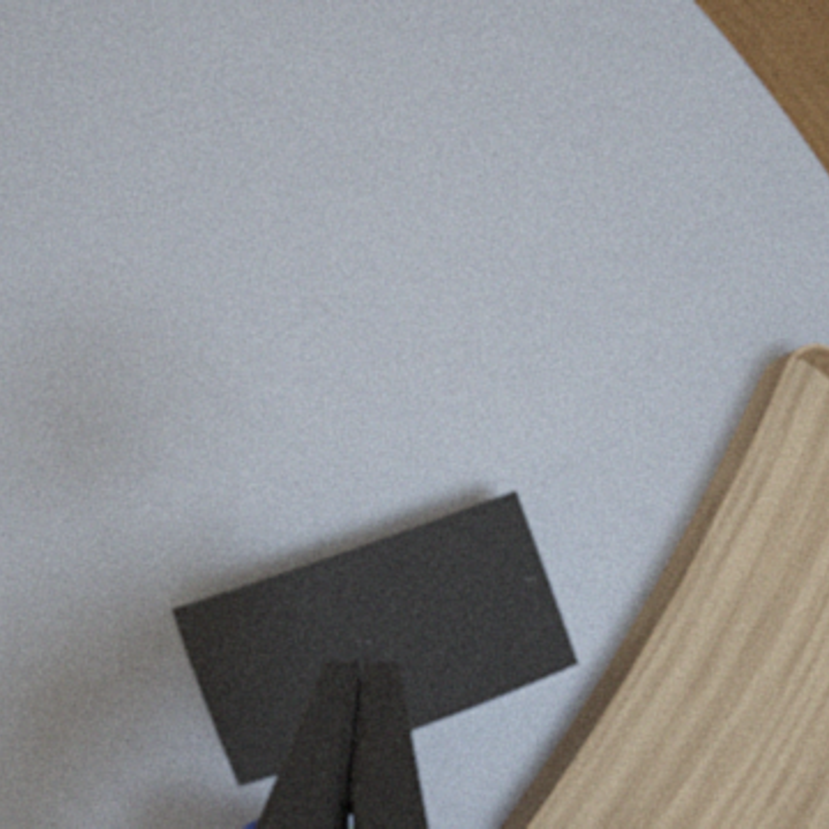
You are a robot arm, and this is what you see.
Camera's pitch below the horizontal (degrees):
77°
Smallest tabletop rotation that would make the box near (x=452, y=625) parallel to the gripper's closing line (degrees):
21°
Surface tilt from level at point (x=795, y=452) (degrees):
0°
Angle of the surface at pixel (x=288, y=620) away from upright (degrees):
90°
